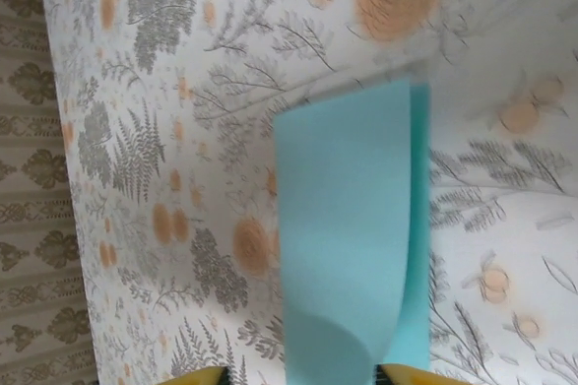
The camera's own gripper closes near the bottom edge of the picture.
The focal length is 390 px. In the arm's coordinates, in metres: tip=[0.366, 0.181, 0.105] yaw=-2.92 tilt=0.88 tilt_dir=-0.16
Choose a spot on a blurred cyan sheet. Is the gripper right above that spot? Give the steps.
Blurred cyan sheet: at (346, 226)
Going straight down, the gripper lands at: (474, 299)
Gap right in the image ≈ -0.066 m
Gap up in the image ≈ 0.025 m
Image right, in the arm's axes = (cos(yaw), sin(yaw)) = (cos(-2.92), sin(-2.92)) = (-0.976, -0.220)
Image up, in the arm's axes = (-sin(yaw), cos(yaw)) = (0.220, -0.976)
Move = gap right × image right + gap up × image up = -0.066 × (-0.976, -0.220) + 0.025 × (0.220, -0.976) = (0.070, -0.010) m
Target = tip + move = (0.366, 0.181) + (0.070, -0.010) = (0.436, 0.171) m
Distance to move = √(0.070² + (-0.010)²) = 0.071 m
Lined up (within 0.02 m)? 0.071 ≥ 0.02, so no
